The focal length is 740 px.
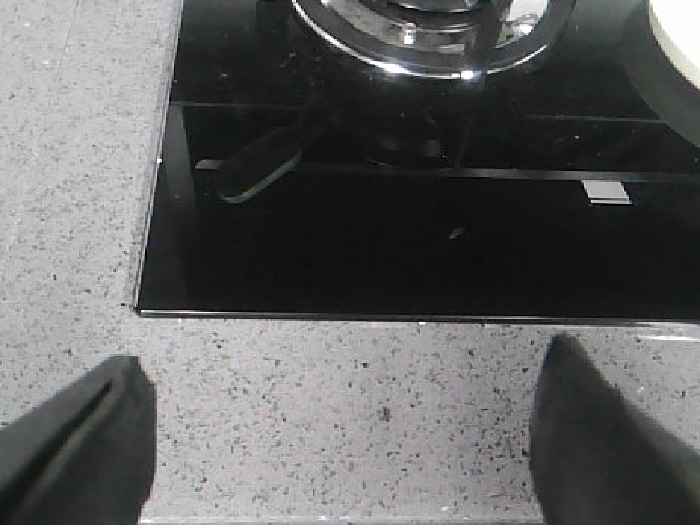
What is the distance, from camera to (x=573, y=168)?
1.264ft

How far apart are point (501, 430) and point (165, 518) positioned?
0.446 feet

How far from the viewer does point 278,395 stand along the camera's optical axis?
309 millimetres

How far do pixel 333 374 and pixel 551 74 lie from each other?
22.5 cm

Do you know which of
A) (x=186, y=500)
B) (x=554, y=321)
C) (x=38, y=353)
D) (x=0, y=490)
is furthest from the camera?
(x=554, y=321)

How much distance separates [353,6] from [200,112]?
112 millimetres

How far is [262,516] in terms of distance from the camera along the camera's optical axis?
0.283 m

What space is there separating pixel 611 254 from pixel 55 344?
0.839 ft

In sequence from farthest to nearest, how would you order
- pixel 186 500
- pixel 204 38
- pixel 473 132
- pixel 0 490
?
pixel 204 38 > pixel 473 132 > pixel 186 500 > pixel 0 490

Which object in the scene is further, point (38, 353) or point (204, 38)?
point (204, 38)

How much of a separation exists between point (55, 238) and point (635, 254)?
0.274 metres

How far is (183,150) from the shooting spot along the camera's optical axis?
37.5 centimetres

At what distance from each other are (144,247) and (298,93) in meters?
0.123

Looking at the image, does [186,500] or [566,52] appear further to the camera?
[566,52]

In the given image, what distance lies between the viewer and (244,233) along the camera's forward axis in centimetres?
35.0

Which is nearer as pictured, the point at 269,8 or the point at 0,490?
the point at 0,490

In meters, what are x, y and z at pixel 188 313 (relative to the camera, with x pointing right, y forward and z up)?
(-0.071, 0.326, -0.022)

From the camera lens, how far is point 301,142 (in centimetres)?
38.3

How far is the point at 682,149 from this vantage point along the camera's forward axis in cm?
39.8

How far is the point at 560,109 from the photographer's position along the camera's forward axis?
16.07 inches

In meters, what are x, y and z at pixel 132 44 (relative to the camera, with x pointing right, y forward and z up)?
(-0.122, 0.417, 0.122)

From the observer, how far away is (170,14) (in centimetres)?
43.3

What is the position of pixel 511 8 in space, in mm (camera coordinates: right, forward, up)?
(96, 437, 151)
